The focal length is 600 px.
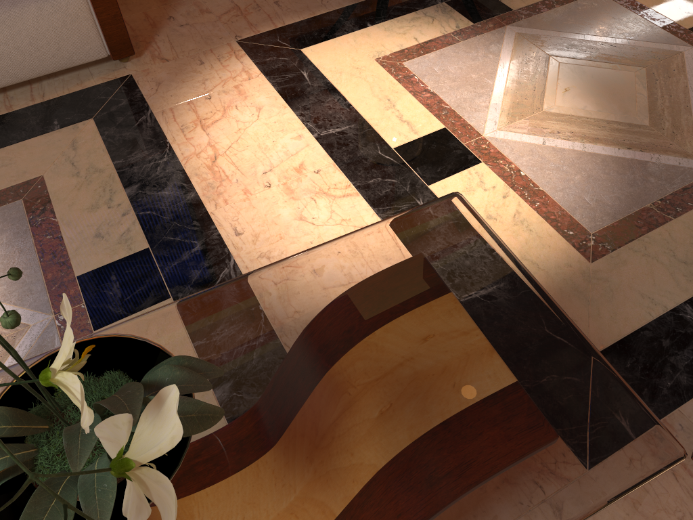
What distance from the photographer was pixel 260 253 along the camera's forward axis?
1.98 meters

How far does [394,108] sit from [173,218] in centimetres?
99

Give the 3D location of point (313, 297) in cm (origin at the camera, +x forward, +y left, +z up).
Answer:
(126, 7, -13)

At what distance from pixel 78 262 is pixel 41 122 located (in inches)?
32.6

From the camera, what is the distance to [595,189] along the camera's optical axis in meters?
2.11

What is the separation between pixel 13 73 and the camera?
2500mm

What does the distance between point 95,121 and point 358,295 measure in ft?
5.61

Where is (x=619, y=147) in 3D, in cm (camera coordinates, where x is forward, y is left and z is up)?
(225, -103, 33)

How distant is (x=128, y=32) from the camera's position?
9.53 feet

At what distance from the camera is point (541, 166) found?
2202 millimetres

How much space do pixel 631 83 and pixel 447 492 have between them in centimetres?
211

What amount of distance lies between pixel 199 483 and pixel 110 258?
1156mm

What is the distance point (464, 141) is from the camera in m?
2.31

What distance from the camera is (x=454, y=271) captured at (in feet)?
4.23

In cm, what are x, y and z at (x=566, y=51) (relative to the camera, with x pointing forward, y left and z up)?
(268, -98, 83)

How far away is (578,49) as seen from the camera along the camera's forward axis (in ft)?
8.80

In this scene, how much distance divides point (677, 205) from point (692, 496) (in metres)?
1.00

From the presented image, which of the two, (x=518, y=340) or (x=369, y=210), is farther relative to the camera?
(x=369, y=210)

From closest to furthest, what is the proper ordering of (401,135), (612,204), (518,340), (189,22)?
(518,340) < (612,204) < (401,135) < (189,22)

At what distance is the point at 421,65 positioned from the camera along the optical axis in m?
2.65

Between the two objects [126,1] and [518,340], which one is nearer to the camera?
[518,340]

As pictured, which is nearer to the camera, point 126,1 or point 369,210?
point 369,210

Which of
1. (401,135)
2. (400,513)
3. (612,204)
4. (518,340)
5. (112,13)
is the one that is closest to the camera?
(400,513)
